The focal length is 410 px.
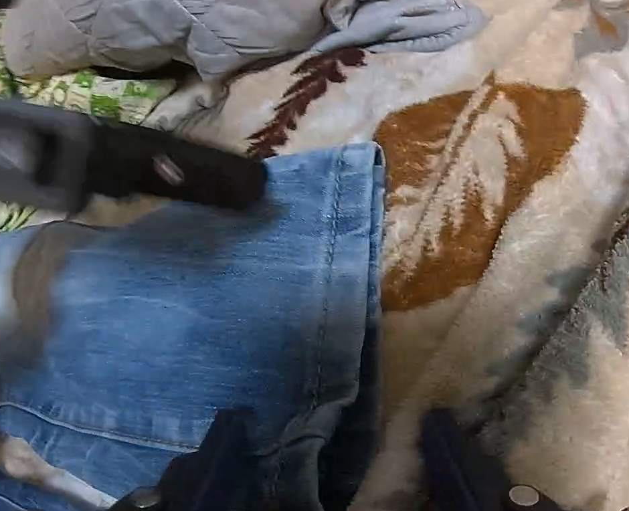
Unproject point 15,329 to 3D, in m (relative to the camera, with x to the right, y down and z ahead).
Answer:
(-0.191, 0.040, 0.208)

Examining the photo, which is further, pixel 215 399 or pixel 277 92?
pixel 277 92

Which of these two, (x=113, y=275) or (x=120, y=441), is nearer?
(x=120, y=441)

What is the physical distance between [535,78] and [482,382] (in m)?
0.158

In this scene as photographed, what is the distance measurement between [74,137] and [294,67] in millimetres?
213

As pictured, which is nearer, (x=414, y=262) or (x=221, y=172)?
(x=221, y=172)

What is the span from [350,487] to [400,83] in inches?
7.78

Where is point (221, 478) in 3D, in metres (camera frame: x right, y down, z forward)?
(-0.022, 0.050, 0.083)

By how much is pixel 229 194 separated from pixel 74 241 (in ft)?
0.457

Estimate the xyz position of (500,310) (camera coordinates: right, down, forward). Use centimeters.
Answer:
(5.5, 1.5, 11.3)

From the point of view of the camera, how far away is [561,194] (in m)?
0.128

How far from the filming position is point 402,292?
5.57 inches

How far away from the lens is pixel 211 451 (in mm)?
87

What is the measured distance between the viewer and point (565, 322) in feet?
0.338

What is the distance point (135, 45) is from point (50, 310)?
22.8 centimetres

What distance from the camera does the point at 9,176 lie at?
71 mm

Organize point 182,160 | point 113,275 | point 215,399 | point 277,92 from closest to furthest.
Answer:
point 182,160 < point 215,399 < point 113,275 < point 277,92

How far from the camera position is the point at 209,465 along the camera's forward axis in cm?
8.2

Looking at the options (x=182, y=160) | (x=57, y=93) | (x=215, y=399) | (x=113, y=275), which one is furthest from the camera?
(x=57, y=93)

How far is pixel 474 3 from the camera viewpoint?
0.243 meters

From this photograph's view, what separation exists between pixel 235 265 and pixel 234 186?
0.138ft

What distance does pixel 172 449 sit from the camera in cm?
12.2

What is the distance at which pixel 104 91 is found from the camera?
1.166ft
